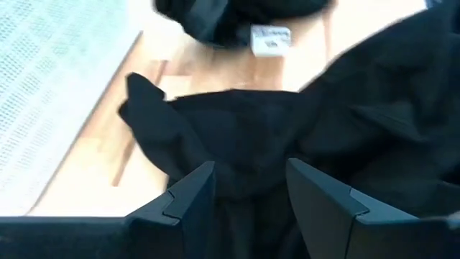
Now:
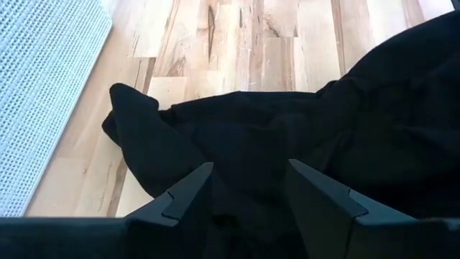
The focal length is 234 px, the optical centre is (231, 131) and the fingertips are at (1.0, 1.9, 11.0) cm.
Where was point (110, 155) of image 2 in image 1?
[122, 135]
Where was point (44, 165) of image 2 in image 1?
[69, 143]
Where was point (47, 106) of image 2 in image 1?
[77, 96]
